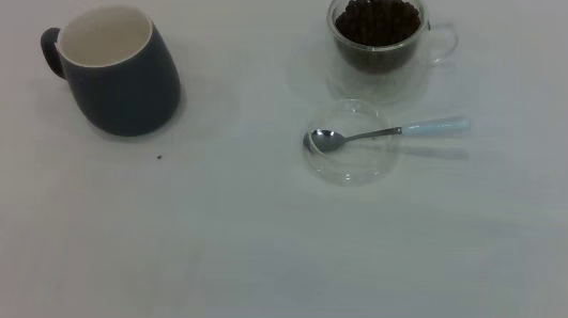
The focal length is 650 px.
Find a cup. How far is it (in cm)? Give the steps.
Location: (117, 72)
Endpoints: (73, 94), (166, 48)
Size in pixels = sqrt((166 - 73)^2 + (94 - 48)^2) = 104 px
Real size ≈ 9.0 cm
Distance from the camera = focal length * real size / size in pixels = 650 * 9.0 / 104 = 56.2 cm
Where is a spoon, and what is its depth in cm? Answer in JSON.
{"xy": [385, 133], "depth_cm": 59.9}
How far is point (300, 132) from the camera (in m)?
0.60
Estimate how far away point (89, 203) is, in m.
0.57
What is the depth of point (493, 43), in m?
0.66
